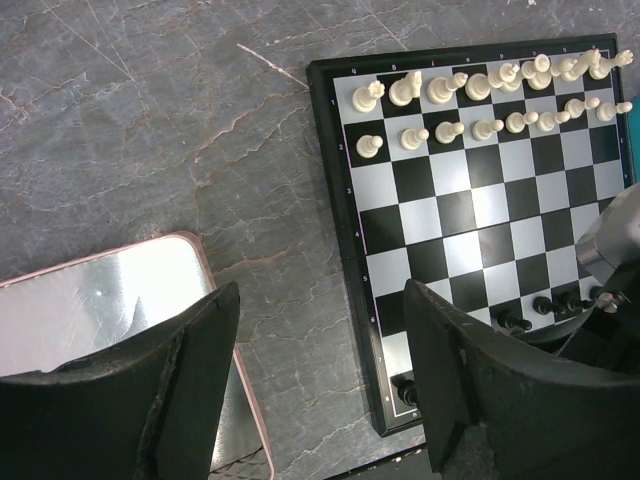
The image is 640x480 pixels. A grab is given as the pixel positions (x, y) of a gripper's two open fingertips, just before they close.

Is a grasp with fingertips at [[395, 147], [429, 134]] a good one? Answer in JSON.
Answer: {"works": true}

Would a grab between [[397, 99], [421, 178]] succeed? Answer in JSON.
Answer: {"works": false, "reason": "blocked"}

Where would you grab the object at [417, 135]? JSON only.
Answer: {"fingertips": [[393, 149], [430, 127]]}

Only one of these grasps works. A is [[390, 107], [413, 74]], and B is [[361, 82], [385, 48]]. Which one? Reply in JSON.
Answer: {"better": "A", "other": "misses"}

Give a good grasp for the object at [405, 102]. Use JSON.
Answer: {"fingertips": [[382, 94], [421, 91]]}

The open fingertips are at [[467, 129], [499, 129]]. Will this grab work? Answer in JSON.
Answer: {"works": true}

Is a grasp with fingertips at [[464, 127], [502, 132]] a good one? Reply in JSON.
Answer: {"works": true}

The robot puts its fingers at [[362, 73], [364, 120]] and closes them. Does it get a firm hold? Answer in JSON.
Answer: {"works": true}

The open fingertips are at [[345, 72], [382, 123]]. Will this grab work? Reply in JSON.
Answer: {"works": true}

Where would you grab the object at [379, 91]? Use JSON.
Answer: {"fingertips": [[355, 119], [374, 78]]}

